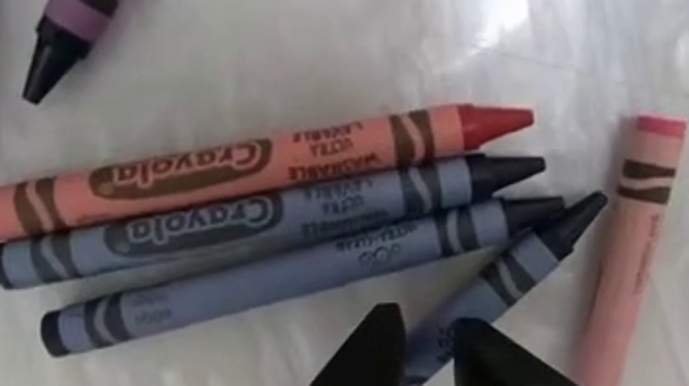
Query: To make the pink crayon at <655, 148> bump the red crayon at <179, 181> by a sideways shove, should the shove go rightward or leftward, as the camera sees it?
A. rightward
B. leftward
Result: B
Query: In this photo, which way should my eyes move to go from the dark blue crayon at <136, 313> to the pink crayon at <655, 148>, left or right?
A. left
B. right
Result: B
